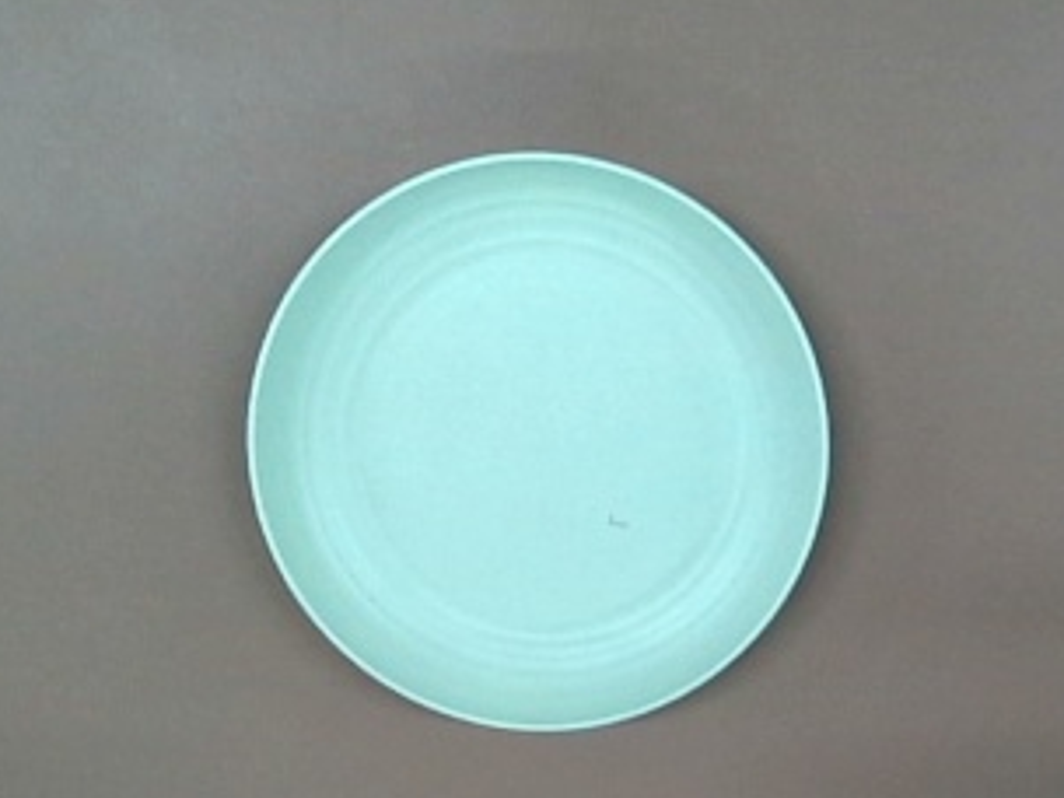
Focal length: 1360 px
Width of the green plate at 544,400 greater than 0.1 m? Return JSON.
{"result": true}
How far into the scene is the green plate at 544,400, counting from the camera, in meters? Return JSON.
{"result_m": 0.543}
